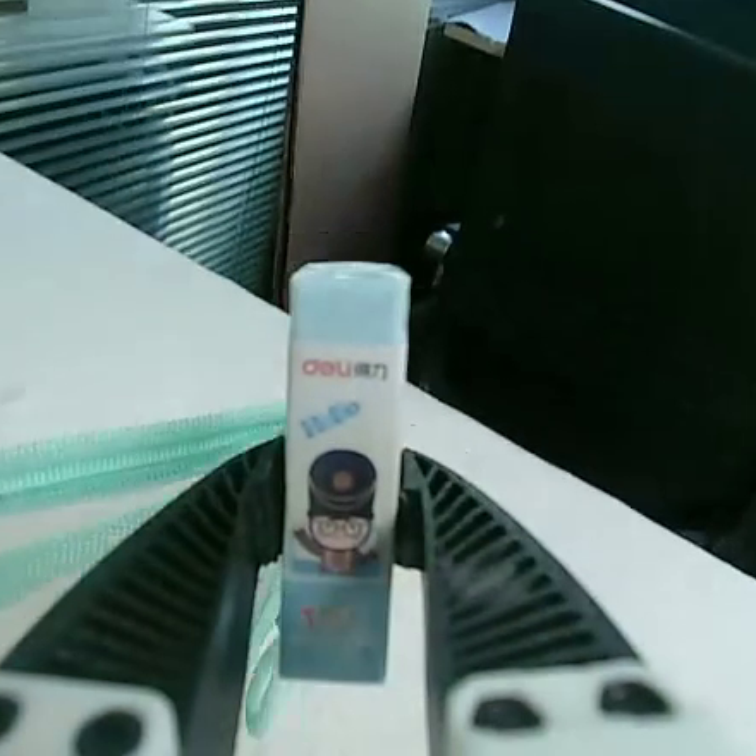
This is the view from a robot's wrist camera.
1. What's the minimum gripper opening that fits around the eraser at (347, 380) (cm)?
1.8 centimeters.
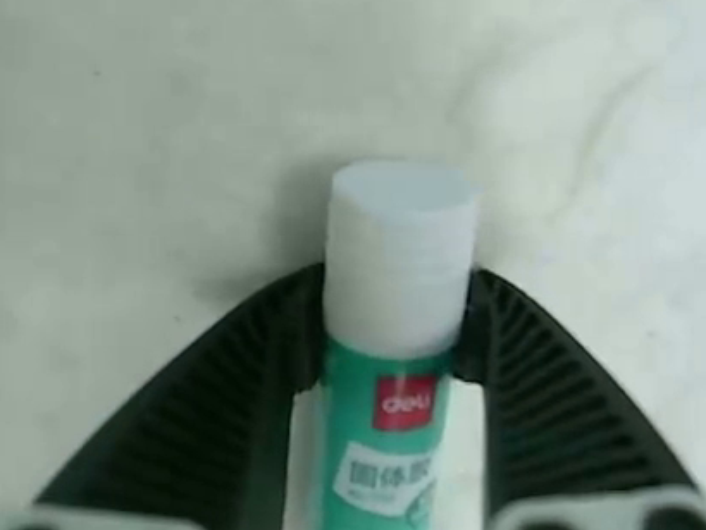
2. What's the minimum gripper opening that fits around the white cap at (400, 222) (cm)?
2.3 centimeters.
